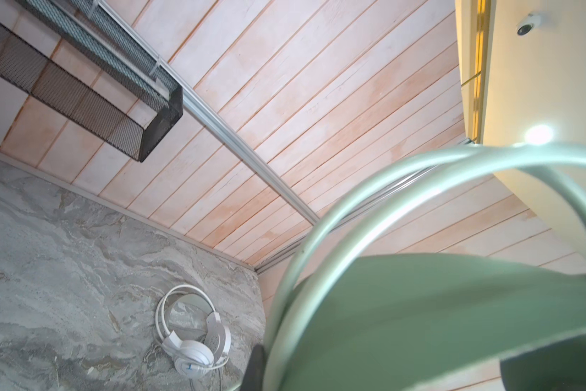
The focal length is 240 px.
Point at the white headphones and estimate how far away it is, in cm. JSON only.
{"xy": [198, 357], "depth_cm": 55.2}
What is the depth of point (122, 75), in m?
0.375
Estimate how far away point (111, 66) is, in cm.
36.2
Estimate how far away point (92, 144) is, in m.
0.571
